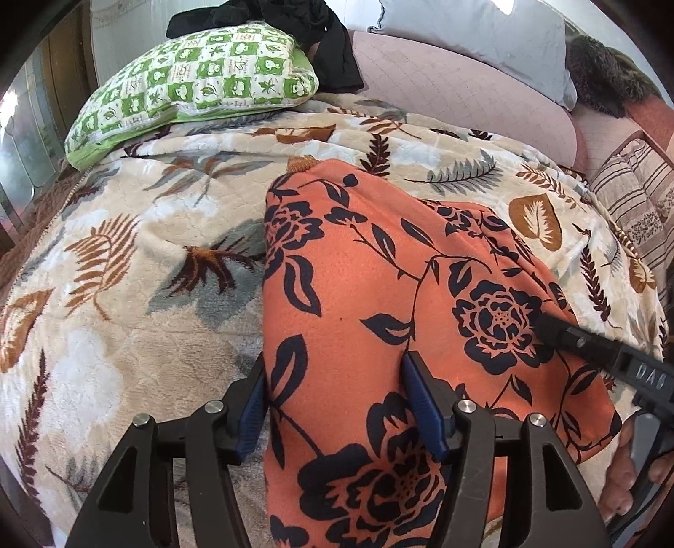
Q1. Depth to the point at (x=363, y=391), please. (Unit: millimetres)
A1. 93 millimetres

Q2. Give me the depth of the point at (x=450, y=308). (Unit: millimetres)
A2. 143 millimetres

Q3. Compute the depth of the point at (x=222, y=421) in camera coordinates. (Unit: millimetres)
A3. 70 millimetres

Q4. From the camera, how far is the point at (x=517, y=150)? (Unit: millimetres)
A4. 408 millimetres

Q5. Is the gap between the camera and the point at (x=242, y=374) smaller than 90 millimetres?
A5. No

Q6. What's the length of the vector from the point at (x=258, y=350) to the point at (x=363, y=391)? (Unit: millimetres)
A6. 91 millimetres

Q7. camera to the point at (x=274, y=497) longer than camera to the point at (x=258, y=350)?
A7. No

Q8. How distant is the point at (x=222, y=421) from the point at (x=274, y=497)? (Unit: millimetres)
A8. 42 millimetres

